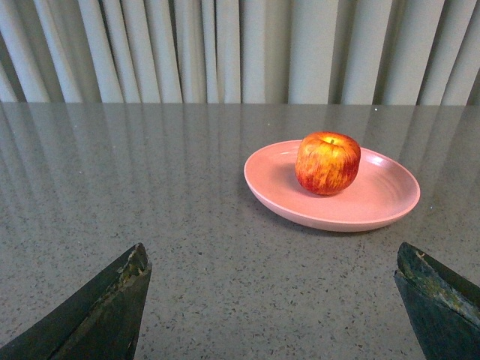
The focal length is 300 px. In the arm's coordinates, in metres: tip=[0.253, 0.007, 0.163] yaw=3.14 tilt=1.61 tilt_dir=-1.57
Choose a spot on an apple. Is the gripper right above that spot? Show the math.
Apple: pixel (328, 163)
Where the gripper would land: below the picture
Error right in the picture ~ 0.083 m
Error up in the picture ~ 0.201 m
Picture right, in the arm's axes = (cos(yaw), sin(yaw)) = (cos(3.14), sin(3.14)) = (-1.000, 0.002)
Picture up, in the arm's axes = (-sin(yaw), cos(yaw)) = (-0.002, -1.000)
Move = error right * picture right + error up * picture up = 0.083 * (-1.000, 0.002) + 0.201 * (-0.002, -1.000) = (-0.083, -0.201) m
Goal = tip + move = (0.253, 0.007) + (-0.083, -0.201) = (0.170, -0.194) m
Distance to move = sqrt((-0.083)**2 + (-0.201)**2) = 0.217 m
Lined up (within 0.02 m)? 0.217 >= 0.02, so no
